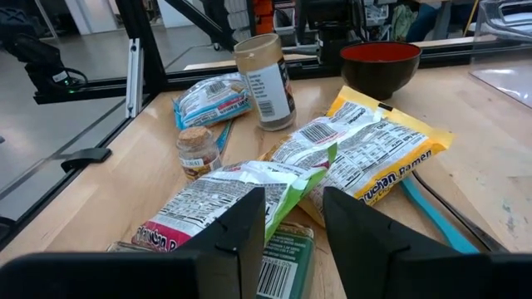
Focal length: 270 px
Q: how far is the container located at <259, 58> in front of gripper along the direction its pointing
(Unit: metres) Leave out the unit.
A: 0.232
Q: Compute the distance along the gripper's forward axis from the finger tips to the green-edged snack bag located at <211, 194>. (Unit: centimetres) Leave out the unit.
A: 7.2
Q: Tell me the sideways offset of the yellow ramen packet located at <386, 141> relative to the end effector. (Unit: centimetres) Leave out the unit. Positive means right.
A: +9.2
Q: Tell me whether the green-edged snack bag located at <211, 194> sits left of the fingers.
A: Yes
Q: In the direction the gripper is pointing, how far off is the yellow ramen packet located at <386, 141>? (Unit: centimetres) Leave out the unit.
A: 12.4
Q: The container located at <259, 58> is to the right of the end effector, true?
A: No
